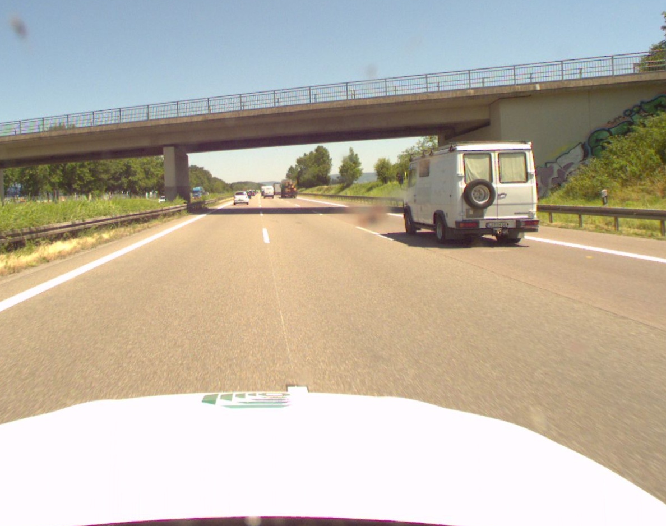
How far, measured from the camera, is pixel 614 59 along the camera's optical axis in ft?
102

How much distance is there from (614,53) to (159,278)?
30.3 meters

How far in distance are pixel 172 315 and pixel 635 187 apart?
82.1 ft

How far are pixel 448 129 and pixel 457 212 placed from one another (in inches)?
1136

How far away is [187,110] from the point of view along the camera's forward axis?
35920mm

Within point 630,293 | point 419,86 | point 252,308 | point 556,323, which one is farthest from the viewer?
point 419,86

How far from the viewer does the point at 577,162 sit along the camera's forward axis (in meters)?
32.7

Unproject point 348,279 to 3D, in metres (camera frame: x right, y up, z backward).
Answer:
(0.18, -0.25, -9.55)

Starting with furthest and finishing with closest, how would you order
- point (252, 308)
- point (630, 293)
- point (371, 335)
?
point (630, 293) > point (252, 308) > point (371, 335)

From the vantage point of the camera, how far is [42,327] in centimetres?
599

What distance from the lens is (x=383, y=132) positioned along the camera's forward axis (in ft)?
138

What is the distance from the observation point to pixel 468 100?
1294 inches

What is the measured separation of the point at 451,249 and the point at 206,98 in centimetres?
2675

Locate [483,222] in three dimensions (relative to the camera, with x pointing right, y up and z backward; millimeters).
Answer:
(3341, 987, -13400)

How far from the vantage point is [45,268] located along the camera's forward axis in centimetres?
1085

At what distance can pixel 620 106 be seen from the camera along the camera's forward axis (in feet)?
105

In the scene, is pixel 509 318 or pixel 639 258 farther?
pixel 639 258

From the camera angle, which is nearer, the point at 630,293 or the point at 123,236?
the point at 630,293

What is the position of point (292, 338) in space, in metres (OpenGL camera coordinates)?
(-0.47, -0.75, -5.77)

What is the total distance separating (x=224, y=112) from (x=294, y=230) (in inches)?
814

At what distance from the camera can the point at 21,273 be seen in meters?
10.3

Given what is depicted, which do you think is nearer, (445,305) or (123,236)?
(445,305)

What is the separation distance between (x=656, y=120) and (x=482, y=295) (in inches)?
996
